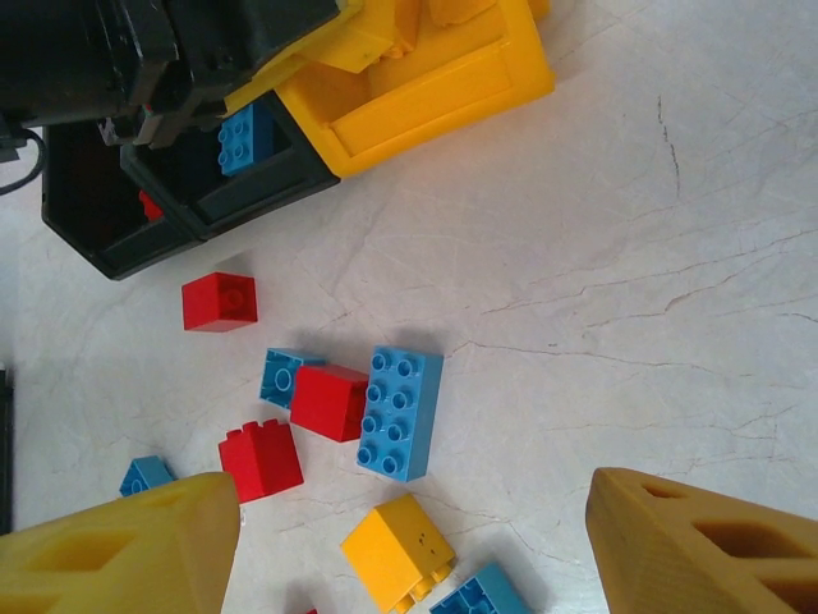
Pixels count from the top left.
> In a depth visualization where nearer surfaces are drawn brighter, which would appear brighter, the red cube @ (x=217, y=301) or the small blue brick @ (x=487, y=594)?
the small blue brick
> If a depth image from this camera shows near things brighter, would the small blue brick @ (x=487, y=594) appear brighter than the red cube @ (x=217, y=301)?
yes
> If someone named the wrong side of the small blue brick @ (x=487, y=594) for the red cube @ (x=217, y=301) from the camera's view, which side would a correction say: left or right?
left
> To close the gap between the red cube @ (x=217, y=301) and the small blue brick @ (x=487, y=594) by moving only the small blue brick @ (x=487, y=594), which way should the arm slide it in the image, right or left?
left
